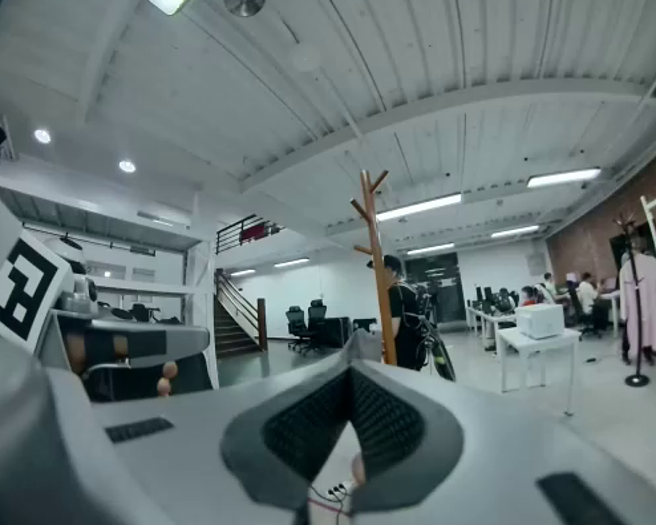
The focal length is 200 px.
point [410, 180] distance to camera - 2.46 metres
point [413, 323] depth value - 1.32 metres
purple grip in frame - no
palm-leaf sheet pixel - not visible
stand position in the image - [379, 265]
